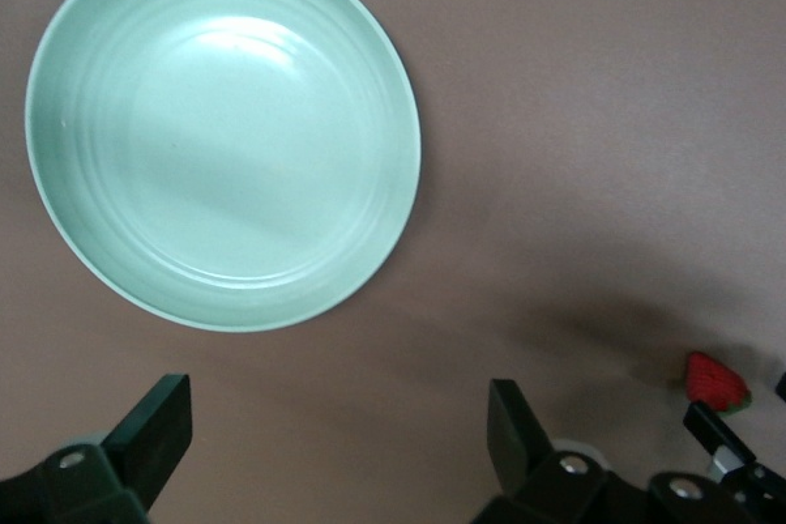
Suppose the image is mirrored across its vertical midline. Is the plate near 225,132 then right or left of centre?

Right

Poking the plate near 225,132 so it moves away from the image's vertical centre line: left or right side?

Right

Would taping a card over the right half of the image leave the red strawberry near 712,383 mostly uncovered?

No

